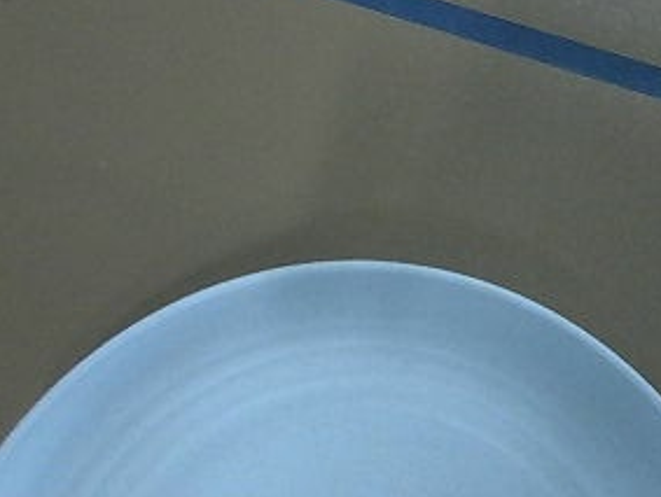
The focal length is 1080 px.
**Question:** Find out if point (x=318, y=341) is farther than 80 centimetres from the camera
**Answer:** no

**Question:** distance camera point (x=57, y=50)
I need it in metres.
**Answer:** Roughly 0.361 metres from the viewpoint.

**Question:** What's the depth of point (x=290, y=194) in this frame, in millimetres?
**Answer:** The camera is 343 millimetres from point (x=290, y=194).

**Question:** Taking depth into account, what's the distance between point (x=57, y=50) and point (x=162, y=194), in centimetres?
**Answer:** Just about 6.1 centimetres.

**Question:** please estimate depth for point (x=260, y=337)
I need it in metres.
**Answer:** 0.322 metres from the camera.

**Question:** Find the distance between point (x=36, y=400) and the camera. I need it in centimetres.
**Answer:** Maybe 34.7 centimetres.

